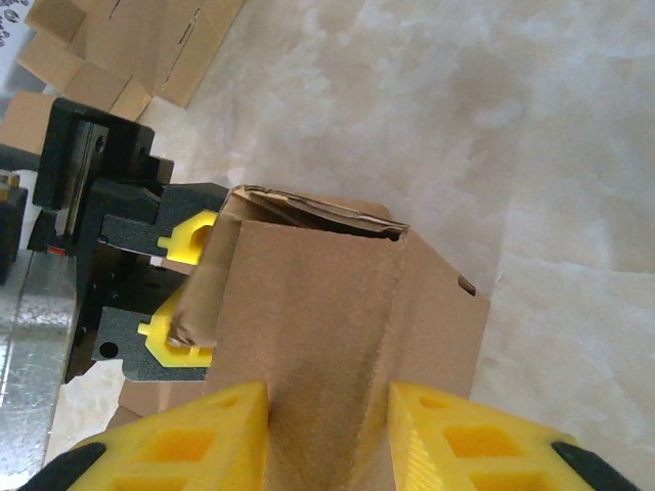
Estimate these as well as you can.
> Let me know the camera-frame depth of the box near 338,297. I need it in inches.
3.6 inches
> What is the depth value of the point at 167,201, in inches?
5.2 inches
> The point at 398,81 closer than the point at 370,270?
Nope
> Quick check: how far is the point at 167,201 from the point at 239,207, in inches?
1.3 inches
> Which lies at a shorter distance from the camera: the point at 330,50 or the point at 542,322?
The point at 542,322
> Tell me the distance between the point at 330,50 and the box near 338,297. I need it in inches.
10.5 inches
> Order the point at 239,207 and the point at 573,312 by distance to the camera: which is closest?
The point at 239,207
